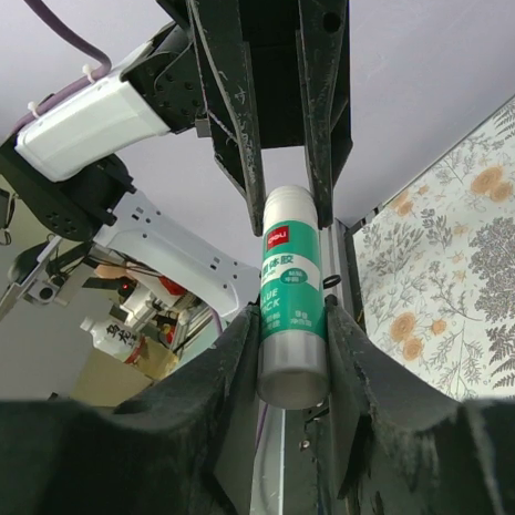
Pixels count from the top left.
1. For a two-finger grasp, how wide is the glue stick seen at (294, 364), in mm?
18 millimeters
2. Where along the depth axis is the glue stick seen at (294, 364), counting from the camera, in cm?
11.8 centimeters
